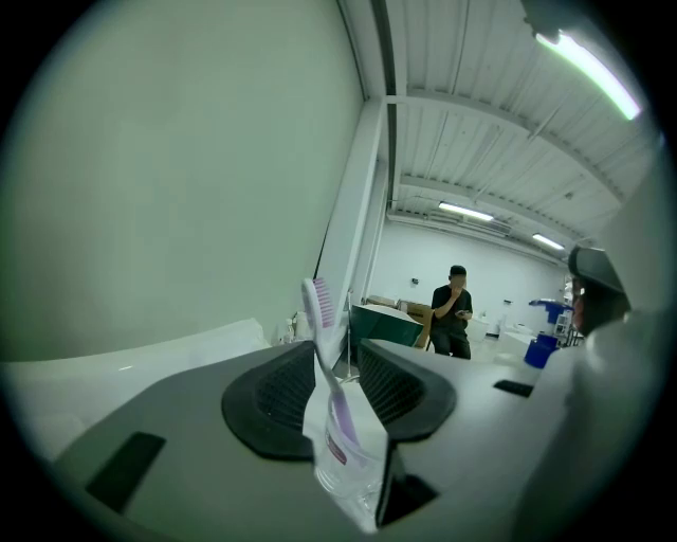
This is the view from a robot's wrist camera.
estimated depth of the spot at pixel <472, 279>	11.1 feet
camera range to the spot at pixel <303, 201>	2.3 feet
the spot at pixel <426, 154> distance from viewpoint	6.1 feet
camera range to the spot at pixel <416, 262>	12.7 feet
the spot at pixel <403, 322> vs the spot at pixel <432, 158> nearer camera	the spot at pixel <403, 322>
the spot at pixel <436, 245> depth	12.1 feet
